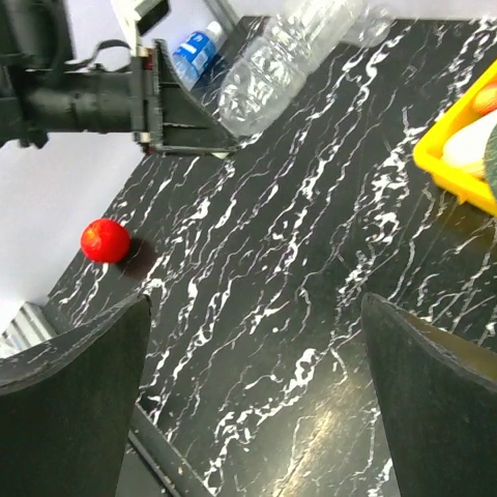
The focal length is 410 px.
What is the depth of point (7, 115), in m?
0.348
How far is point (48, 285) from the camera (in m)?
0.832
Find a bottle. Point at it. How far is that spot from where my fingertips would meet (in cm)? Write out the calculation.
Where the fingertips would meet: at (257, 305), depth ≈ 14.9 cm
Bottle: at (194, 56), depth ≈ 79.8 cm
Forward = object depth − fingertip depth = 79.8 − 14.9 = 64.9 cm
Right of the fingertips ≈ -13.2 cm
Down from the fingertips ≈ -40.8 cm
Straight-line distance = √(forward² + right² + down²) = √(64.9² + (-13.2)² + (-40.8)²) = 77.8 cm
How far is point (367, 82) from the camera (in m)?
0.604
